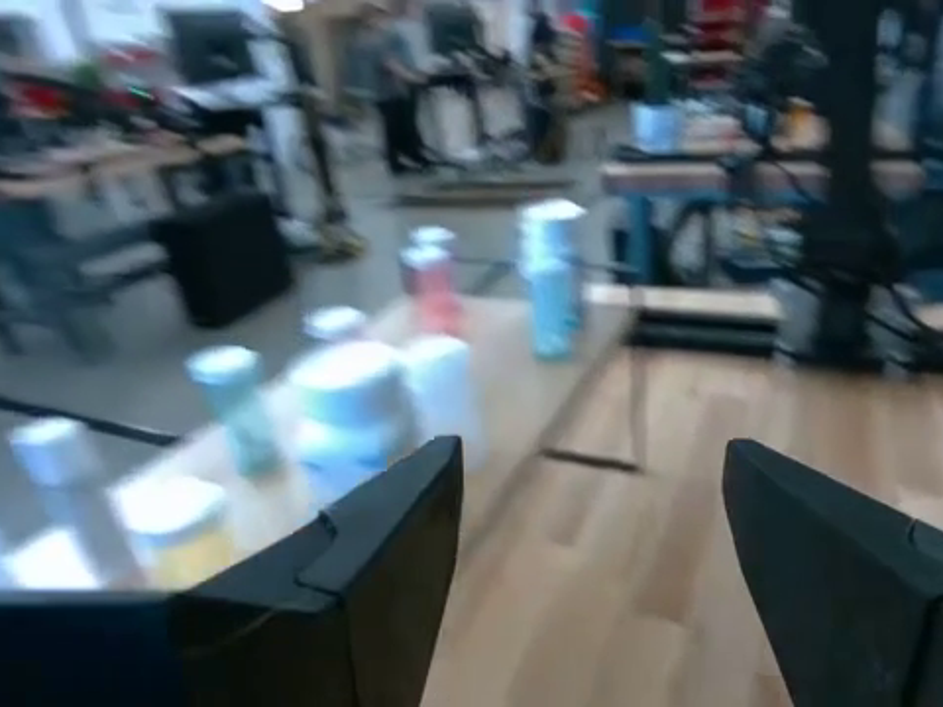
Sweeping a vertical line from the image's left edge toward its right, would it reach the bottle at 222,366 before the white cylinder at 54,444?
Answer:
No.
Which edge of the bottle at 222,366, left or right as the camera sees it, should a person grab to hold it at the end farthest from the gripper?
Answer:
Left.
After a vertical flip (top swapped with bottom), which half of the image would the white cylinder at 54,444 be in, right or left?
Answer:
Left.
